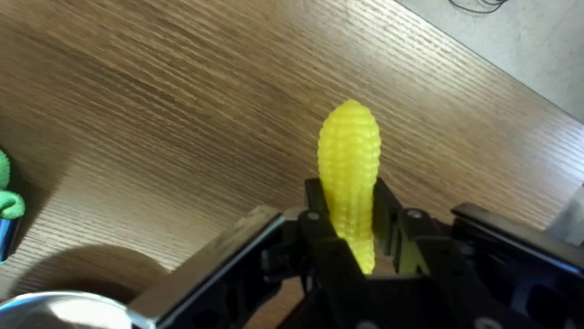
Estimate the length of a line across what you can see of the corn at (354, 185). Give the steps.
Physical span ≈ 2.4 cm
Endpoints: (321, 184), (373, 187)
Span in pixels = sqrt((373 - 321)^2 + (187 - 184)^2) = 52 px
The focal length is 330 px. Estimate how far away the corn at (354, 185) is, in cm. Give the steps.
Distance from the camera = focal length * physical span / span in pixels = 330 * 2.4 / 52 = 15.2 cm
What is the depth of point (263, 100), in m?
0.225
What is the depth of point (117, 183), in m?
0.236
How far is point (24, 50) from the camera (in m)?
0.203
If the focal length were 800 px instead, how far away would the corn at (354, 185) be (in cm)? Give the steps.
Distance from the camera = focal length * physical span / span in pixels = 800 * 2.4 / 52 = 36.9 cm
